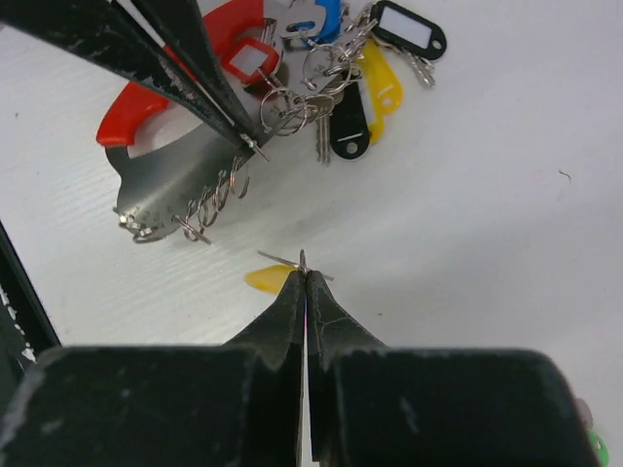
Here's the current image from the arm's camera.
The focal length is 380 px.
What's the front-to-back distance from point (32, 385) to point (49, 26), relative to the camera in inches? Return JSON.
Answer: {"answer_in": 2.3}
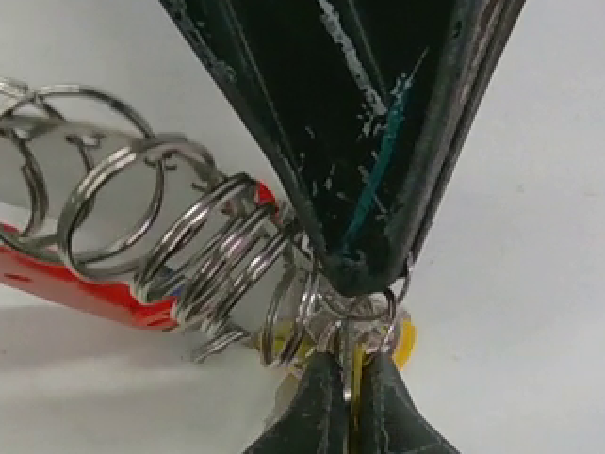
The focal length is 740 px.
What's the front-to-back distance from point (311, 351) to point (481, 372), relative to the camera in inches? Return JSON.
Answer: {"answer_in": 5.2}
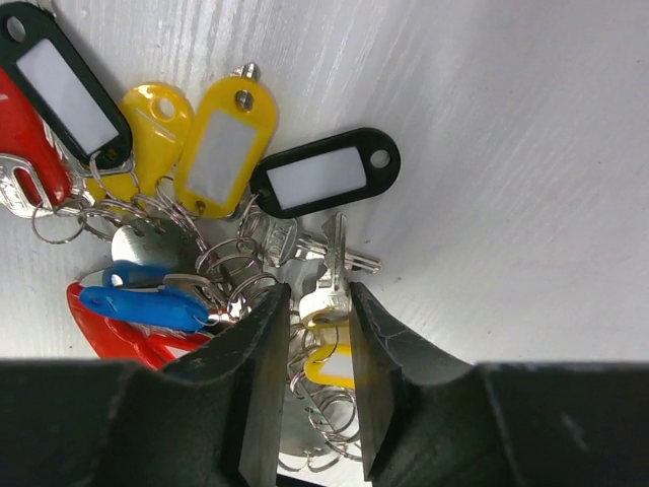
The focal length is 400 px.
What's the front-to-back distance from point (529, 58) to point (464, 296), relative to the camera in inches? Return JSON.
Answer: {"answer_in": 1.8}
